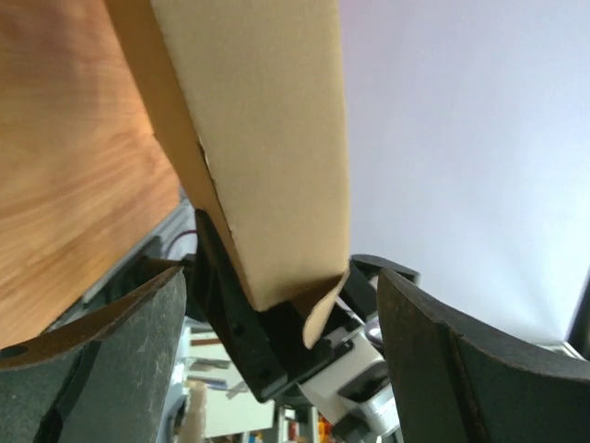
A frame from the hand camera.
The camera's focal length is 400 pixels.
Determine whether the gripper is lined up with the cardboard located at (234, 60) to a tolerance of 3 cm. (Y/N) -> N
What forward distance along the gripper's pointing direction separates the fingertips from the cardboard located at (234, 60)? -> Approximately 45 mm.
